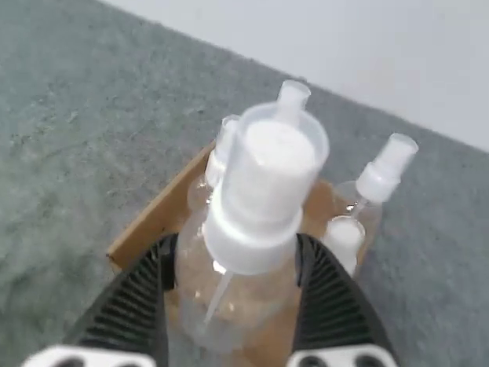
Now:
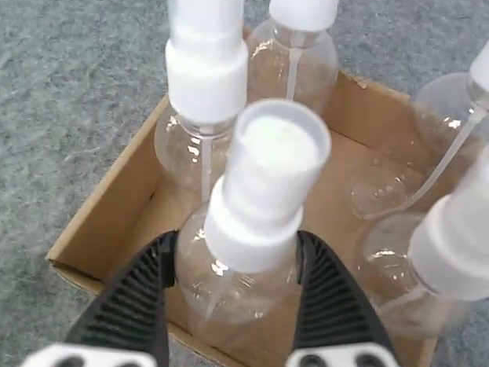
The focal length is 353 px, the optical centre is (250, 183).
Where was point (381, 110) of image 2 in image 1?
[322, 195]
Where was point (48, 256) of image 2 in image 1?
[108, 251]
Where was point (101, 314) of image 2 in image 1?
on the gripper
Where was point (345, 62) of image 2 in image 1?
hidden
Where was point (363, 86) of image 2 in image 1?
hidden
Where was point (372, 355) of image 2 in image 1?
on the gripper
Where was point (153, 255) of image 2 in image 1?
on the gripper
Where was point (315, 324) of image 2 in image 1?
on the gripper
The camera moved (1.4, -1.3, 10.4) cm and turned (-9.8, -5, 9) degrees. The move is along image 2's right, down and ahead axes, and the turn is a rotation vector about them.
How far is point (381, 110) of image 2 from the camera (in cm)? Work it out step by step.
Same point in image 1: (322, 195)
Lens distortion: small
Without the rotation = (322, 195) rotated by (9.8, 5, -9) degrees = (352, 120)
Disparity in x = 352 - 381 = -29 px
Pixels from centre = 352 - 250 = 102 px
Depth = (focal length * move right - pixels from centre * move ahead) / disparity = (353 * 1.4 - 102 * 10.4) / (-29) = (494.2 - 1060.8) / (-29) = -566.6 / (-29) = 19.5 cm
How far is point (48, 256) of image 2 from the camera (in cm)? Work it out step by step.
Same point in image 1: (108, 251)
Lens distortion: small
Without the rotation = (108, 251) rotated by (9.8, 5, -9) degrees = (152, 207)
Disparity in x = 152 - 48 = 104 px
Pixels from centre = 152 - 250 = -98 px
Depth = (focal length * move right - pixels from centre * move ahead) / disparity = (353 * 1.4 - (-98) * 10.4) / 104 = (494.2 - (-1019.2)) / 104 = 1513.4 / 104 = 14.6 cm
